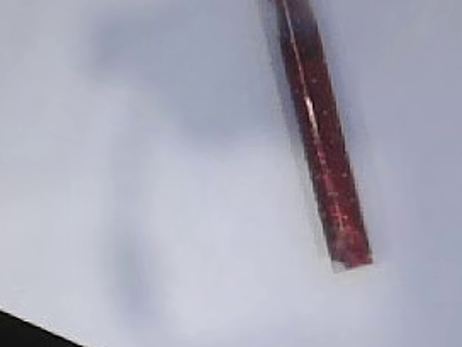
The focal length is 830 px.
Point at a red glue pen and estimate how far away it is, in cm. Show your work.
Pixel: (313, 91)
Edge pixels: (288, 87), (329, 77)
Size in pixels = √((329 - 288)² + (87 - 77)²) = 42 px
Real size ≈ 1.4 cm
Distance = focal length × real size / size in pixels = 830 × 1.4 / 42 = 27.7 cm
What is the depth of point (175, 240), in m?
0.310
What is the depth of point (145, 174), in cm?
30.9
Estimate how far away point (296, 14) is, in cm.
28.5
